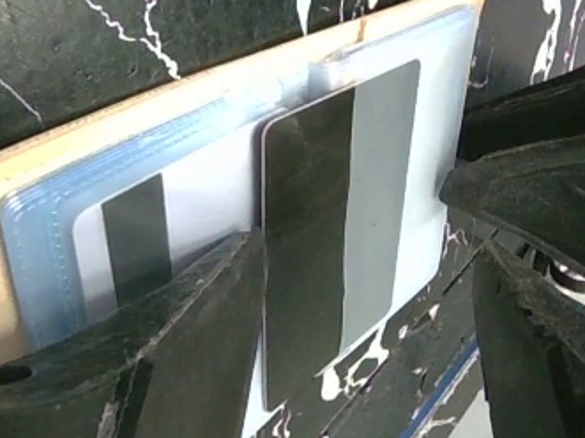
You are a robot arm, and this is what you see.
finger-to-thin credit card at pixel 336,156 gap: 26 mm.
